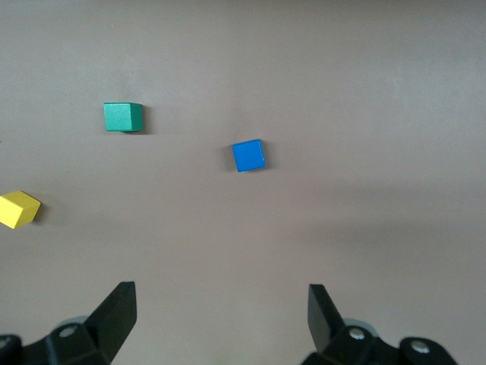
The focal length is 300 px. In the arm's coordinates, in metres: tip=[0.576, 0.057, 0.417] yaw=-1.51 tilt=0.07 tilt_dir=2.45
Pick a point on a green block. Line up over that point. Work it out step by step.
Green block: pixel (122, 115)
Going straight down, the gripper lands at: (247, 178)
Gap right in the image: about -0.214 m
Gap up in the image: about 0.120 m
Image right, in the arm's axes = (cos(yaw), sin(yaw)) = (cos(-1.51), sin(-1.51)) = (0.061, -0.998)
Image up, in the arm's axes = (-sin(yaw), cos(yaw)) = (0.998, 0.061)
Move = gap right * image right + gap up * image up = -0.214 * (0.061, -0.998) + 0.120 * (0.998, 0.061) = (0.107, 0.221) m
Goal = tip + move = (0.576, 0.057) + (0.107, 0.221) = (0.683, 0.278) m
Distance to move = sqrt(0.107^2 + 0.221^2) = 0.246 m
Lined up before the move (within 0.02 m)? 0.246 >= 0.02, so no
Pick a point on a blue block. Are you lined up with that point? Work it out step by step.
Blue block: pixel (248, 152)
Going straight down, the gripper lands at: (247, 178)
Gap right in the image: about 0.003 m
Gap up in the image: about 0.054 m
Image right, in the arm's axes = (cos(yaw), sin(yaw)) = (cos(-1.51), sin(-1.51)) = (0.061, -0.998)
Image up, in the arm's axes = (-sin(yaw), cos(yaw)) = (0.998, 0.061)
Move = gap right * image right + gap up * image up = 0.003 * (0.061, -0.998) + 0.054 * (0.998, 0.061) = (0.054, 0.000) m
Goal = tip + move = (0.576, 0.057) + (0.054, 0.000) = (0.630, 0.057) m
Distance to move = sqrt(0.054^2 + 0.000^2) = 0.054 m
Lined up (within 0.02 m)? 0.054 >= 0.02, so no
